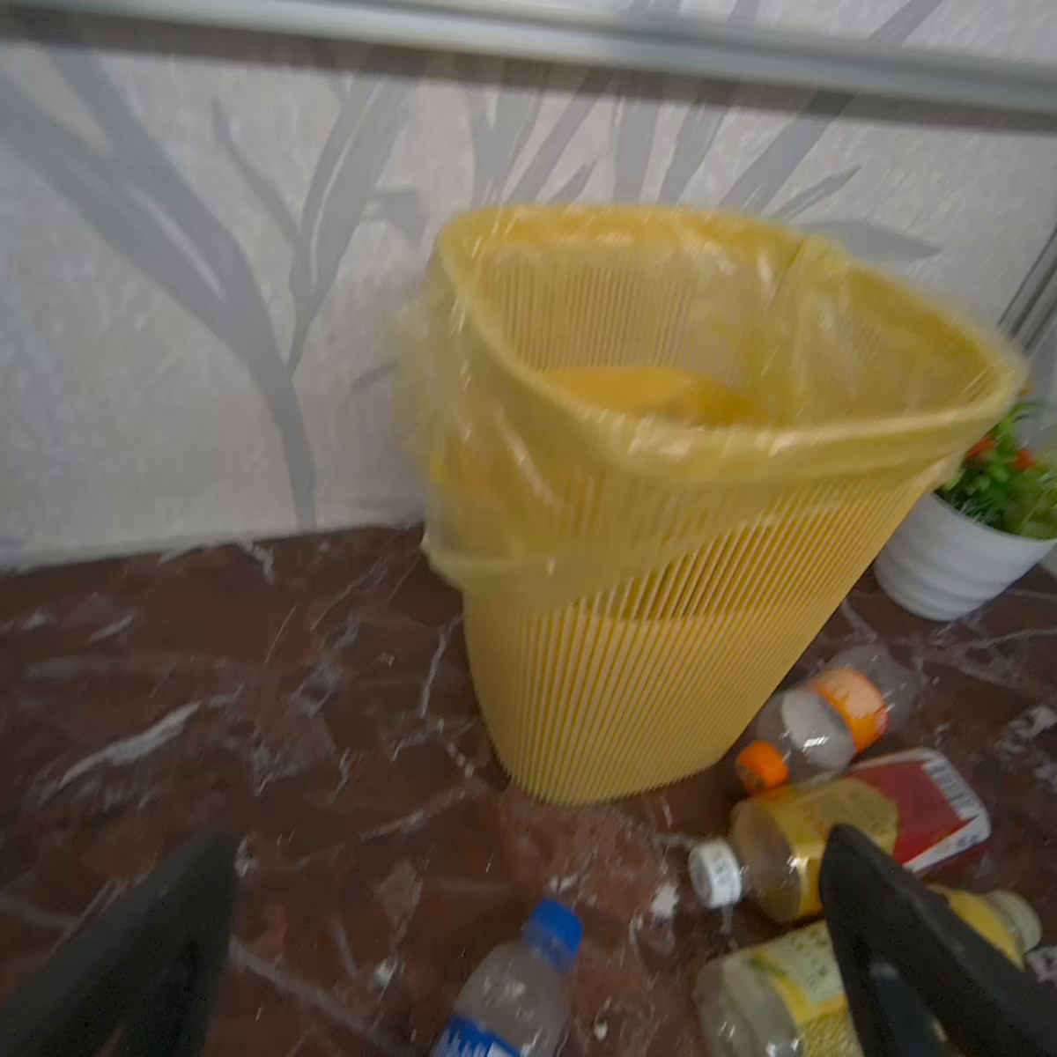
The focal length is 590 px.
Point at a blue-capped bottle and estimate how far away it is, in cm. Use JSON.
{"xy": [513, 1000], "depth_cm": 28.8}
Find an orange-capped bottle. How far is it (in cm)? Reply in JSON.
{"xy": [824, 717], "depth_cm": 41.6}
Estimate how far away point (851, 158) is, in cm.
53.2
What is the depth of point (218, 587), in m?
0.518
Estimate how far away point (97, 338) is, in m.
0.456
